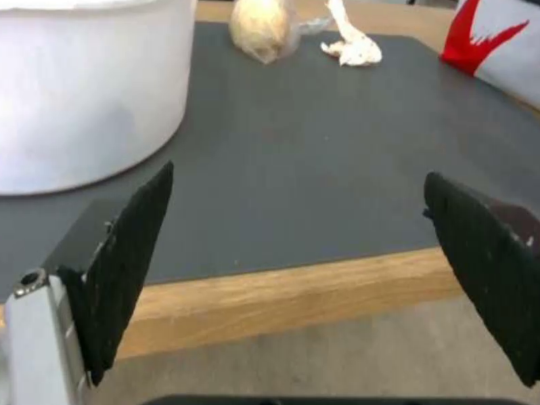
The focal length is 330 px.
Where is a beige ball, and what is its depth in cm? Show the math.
Pixel: (260, 17)
Endpoints: (230, 18), (291, 22)
Size in pixels = √((291 - 230)² + (22 - 18)²) = 61 px
True size ≈ 7.8 cm
Distance = focal length × true size / size in pixels = 330 × 7.8 / 61 = 42.2 cm
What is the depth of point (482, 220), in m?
0.098
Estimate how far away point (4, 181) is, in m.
0.173
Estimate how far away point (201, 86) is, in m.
0.334
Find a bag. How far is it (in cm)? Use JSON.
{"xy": [528, 50], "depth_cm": 38.9}
